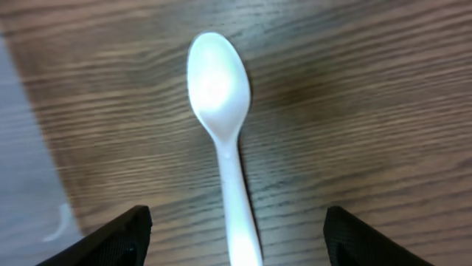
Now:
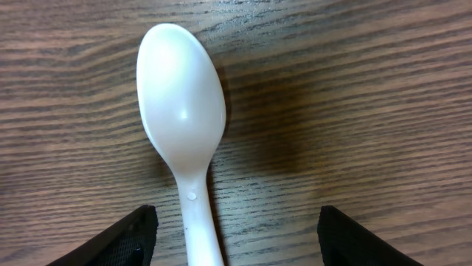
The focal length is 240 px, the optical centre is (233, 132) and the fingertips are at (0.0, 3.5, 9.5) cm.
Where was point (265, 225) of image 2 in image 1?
[282, 182]
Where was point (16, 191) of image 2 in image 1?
[100, 160]
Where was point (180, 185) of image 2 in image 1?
[218, 148]
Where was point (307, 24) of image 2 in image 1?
[307, 26]
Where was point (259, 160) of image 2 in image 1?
[276, 130]
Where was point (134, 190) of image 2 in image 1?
[183, 156]
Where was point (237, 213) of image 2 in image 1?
[260, 173]
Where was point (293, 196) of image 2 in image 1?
[304, 158]
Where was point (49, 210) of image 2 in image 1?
[121, 174]
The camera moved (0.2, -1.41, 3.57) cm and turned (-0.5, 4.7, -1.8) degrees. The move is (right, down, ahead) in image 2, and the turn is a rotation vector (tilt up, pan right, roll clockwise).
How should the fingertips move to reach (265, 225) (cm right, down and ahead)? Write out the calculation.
Same point in image 1: (282, 182)
Lens distortion: small
With the camera's turn undone = (282, 182) rotated by (0.5, -4.7, 1.8) degrees = (260, 180)
Disparity in y = 180 - 225 = -45 px
Pixels from centre = 180 - 132 = 48 px
Depth = (focal length × move down - pixels from centre × move ahead) / disparity = (240 × (-1.41) - 48 × 3.57) / (-45) = (-338.4 - 171.36) / (-45) = -509.76 / (-45) = 11.3 cm
Right of the camera = (x - centre x) × depth / focal length = (265 - 233) × 11.3 / 240 = 1.5 cm
Down from the camera = (y - centre y) × depth / focal length = (225 - 132) × 11.3 / 240 = 4.4 cm
Offset = (right, down, depth) - fingertips = (1.5, 4.4, 11.3) - (0.0, 3.5, 9.5) = (1.5, 0.9, 1.8) cm
Between the fingers? maybe
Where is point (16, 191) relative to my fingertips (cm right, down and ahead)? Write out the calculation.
Same point in image 1: (100, 160)
Lens distortion: small
With the camera's turn undone = (100, 160) rotated by (0.5, -4.7, 1.8) degrees = (72, 155)
Disparity in x = 72 - 16 = 56 px
Pixels from centre = 72 - 233 = -161 px
Depth = (focal length × move right - pixels from centre × move ahead) / disparity = (240 × 0.2 - (-161) × 3.57) / 56 = (48 - (-574.77)) / 56 = 622.77 / 56 = 11.1 cm
Right of the camera ≈ -10.2 cm
Down from the camera ≈ 2.8 cm
Offset = (right, down, depth) - fingertips = (-10.2, 2.8, 11.1) - (0.0, 3.5, 9.5) = (-10.2, -0.7, 1.6) cm
Between the fingers? no
